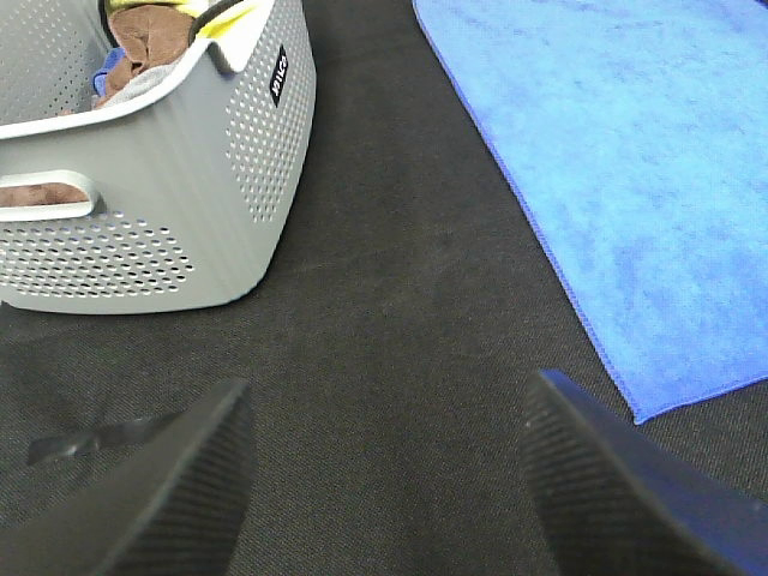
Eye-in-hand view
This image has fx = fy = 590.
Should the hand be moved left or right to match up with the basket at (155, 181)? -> left
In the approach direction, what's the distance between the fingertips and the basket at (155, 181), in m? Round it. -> 0.23 m
